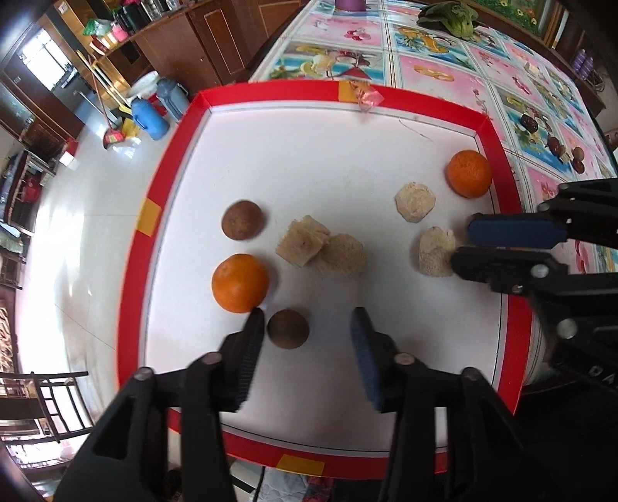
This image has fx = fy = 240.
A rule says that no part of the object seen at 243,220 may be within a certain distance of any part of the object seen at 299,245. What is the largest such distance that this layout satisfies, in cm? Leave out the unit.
2.3
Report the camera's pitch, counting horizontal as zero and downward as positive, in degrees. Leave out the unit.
73
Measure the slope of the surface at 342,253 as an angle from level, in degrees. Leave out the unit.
9
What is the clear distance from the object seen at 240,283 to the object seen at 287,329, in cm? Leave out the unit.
0.9
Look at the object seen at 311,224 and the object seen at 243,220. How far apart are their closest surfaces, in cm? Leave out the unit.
2.8
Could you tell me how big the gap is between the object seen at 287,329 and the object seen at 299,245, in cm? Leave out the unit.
2.3
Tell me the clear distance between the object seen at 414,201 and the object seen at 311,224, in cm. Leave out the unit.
4.9
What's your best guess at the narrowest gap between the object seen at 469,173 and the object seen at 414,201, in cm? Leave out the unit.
2.0
